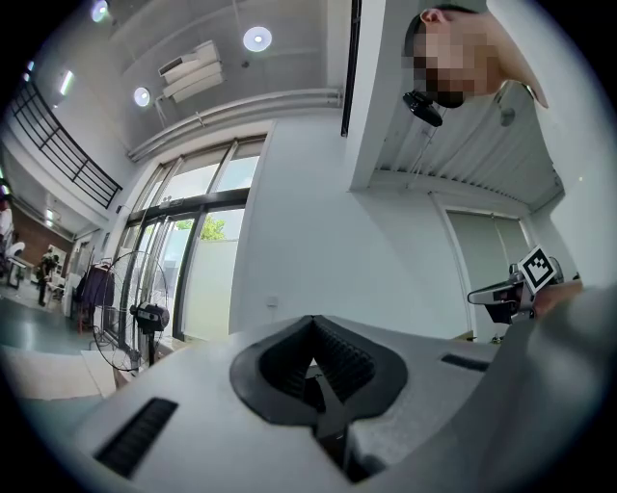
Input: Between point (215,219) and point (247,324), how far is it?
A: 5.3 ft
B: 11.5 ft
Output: A: 5.3 ft
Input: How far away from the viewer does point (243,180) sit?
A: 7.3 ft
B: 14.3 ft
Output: A: 7.3 ft
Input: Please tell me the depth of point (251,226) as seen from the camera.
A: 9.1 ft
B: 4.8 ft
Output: B: 4.8 ft
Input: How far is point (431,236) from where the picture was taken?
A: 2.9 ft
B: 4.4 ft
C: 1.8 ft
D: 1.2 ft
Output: B: 4.4 ft
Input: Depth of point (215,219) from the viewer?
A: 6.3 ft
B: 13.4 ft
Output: A: 6.3 ft
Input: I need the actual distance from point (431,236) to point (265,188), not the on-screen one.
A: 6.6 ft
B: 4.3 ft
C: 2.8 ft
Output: A: 6.6 ft
